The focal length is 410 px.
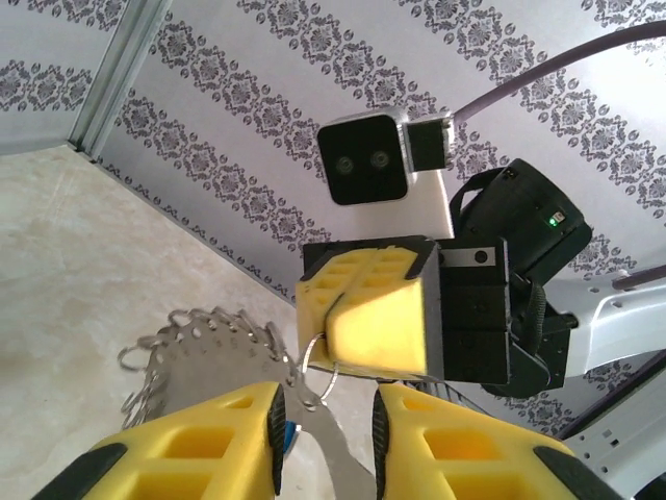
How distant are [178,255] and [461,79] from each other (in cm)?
47.6

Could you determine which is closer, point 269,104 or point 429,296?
point 429,296

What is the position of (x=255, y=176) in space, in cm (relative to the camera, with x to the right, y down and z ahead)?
(-11.7, -12.7, 68.0)

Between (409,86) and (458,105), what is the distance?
77mm

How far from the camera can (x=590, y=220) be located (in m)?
0.634

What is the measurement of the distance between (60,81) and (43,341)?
0.407m

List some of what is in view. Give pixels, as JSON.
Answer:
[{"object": "key", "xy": [288, 440]}]

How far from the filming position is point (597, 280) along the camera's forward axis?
312 mm

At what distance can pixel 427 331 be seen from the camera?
0.483ft

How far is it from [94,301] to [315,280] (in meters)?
0.347

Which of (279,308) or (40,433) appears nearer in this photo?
(40,433)

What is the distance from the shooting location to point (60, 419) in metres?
0.310

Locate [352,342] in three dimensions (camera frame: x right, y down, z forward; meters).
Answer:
(0.008, 0.029, 0.132)

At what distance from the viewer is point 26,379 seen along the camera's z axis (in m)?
0.316

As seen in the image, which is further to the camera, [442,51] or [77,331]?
[442,51]

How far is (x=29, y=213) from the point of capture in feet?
1.494

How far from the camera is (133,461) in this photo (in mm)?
60

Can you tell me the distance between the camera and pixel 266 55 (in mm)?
614
